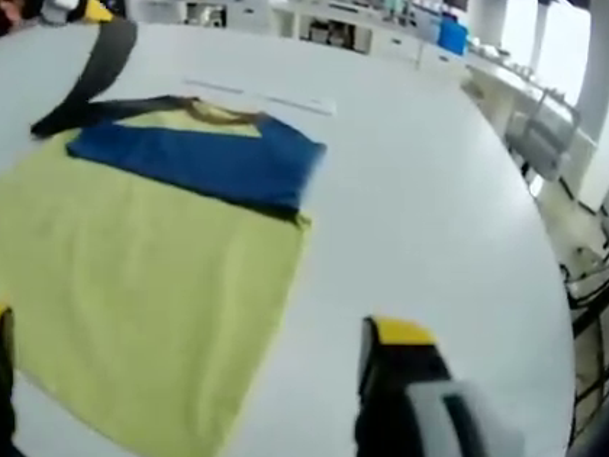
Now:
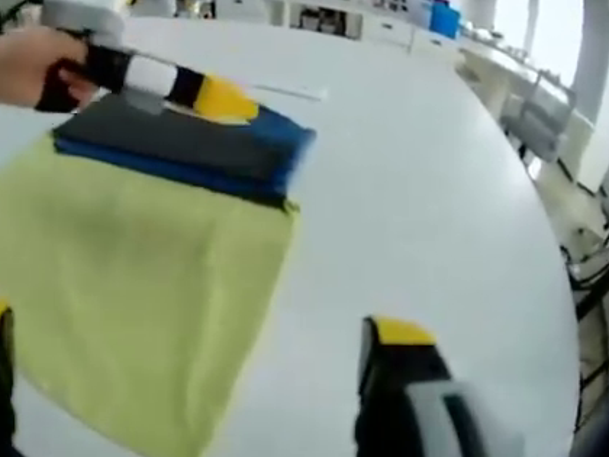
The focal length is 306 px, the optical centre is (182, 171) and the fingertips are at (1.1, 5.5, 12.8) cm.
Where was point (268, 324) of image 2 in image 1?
[279, 333]
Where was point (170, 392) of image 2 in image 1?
[180, 399]
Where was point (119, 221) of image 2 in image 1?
[130, 226]
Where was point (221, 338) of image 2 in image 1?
[232, 347]
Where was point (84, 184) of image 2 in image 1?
[95, 189]
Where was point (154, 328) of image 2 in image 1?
[164, 334]
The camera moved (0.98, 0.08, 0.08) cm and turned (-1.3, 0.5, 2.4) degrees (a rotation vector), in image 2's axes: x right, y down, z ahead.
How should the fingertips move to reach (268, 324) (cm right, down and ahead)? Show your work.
Same point in image 1: (279, 333)
Lens distortion: too large to triangulate
Depth ~ 18.1 cm
Right of the camera ~ 5.8 cm
Down from the camera ~ 10.2 cm
From the fingertips = (right, down, depth) - fingertips = (5.8, 10.2, 18.1) - (1.1, 5.5, 12.8) = (4.7, 4.7, 5.3) cm
Would the fingertips close on that exact spot? no
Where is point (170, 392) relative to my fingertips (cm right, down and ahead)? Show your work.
Same point in image 1: (180, 399)
Lens distortion: too large to triangulate
Depth ~ 15.3 cm
Right of the camera ~ -0.7 cm
Down from the camera ~ 13.7 cm
From the fingertips = (right, down, depth) - fingertips = (-0.7, 13.7, 15.3) - (1.1, 5.5, 12.8) = (-1.8, 8.2, 2.5) cm
Would the fingertips close on that exact spot? no
